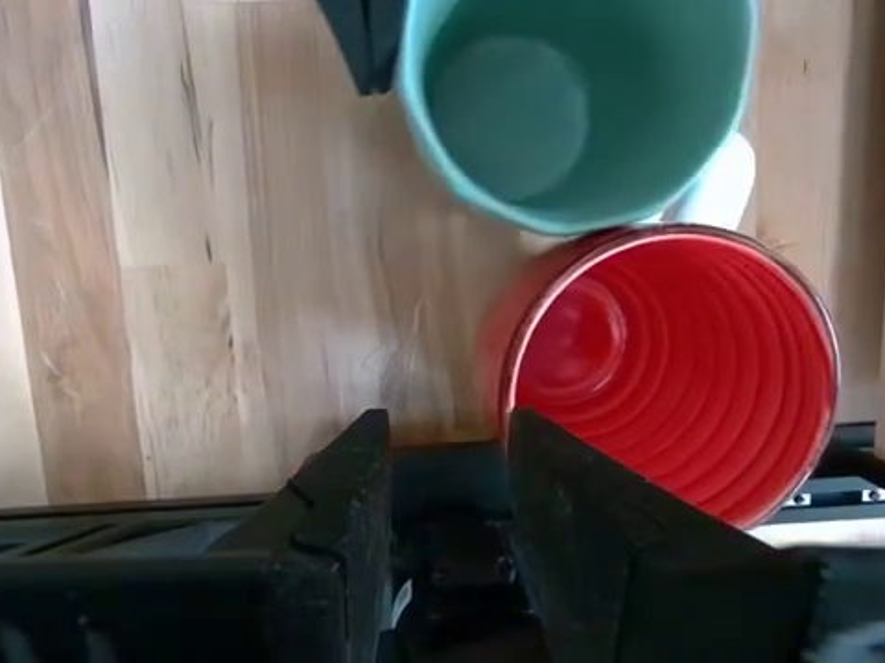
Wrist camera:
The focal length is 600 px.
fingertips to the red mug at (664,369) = 0.147m
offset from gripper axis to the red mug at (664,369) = 0.090m to the right / 0.036m down
